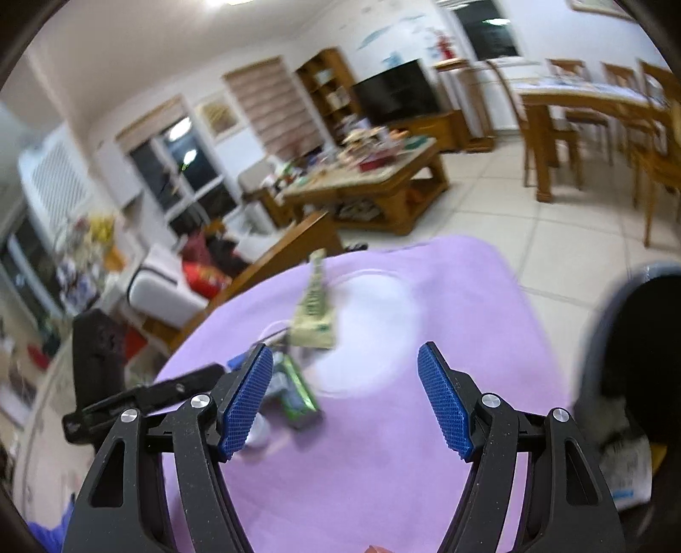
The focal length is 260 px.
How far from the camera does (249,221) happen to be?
356.5 cm

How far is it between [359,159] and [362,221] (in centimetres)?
52.7

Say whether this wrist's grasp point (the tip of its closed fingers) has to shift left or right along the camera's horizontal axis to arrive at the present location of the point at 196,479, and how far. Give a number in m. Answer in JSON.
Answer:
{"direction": "left", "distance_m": 0.037}

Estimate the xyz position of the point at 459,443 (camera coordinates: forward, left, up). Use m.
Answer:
(0.068, -0.038, -0.051)

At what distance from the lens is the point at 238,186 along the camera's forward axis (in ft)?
11.27

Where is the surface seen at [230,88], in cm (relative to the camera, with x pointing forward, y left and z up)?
(289.4, 165.4, 296.1)

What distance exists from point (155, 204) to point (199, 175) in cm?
73.8

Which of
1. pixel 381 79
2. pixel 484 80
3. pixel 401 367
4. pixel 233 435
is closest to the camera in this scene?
pixel 233 435

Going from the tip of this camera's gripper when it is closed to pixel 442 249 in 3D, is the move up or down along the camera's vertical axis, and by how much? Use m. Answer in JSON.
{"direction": "up", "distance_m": 0.085}

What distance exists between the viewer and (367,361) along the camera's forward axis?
0.844 feet

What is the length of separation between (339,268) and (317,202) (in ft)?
6.43

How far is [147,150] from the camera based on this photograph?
2.50 m

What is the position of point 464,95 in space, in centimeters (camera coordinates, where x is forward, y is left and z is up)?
(229.4, -147.7, 228.3)

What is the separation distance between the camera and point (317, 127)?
12.923ft

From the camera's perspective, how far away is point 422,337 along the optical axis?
24.1 centimetres

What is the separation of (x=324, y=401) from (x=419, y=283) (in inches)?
6.58

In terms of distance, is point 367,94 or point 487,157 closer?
point 487,157

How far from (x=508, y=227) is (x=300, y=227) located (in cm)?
128.8

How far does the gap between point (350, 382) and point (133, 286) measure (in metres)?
1.01

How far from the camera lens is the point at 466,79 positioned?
203.8cm

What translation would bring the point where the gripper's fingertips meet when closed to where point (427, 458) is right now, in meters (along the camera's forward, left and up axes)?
(0.026, -0.062, -0.090)

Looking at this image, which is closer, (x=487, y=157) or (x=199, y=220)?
(x=487, y=157)

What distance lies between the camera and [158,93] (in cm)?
227.3

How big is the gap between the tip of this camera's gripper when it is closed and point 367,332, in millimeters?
158

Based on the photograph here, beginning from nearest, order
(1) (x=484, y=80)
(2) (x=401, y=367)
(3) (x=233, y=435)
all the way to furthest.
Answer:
(3) (x=233, y=435) → (2) (x=401, y=367) → (1) (x=484, y=80)

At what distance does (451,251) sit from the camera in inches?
12.61

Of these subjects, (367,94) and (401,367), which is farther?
(367,94)
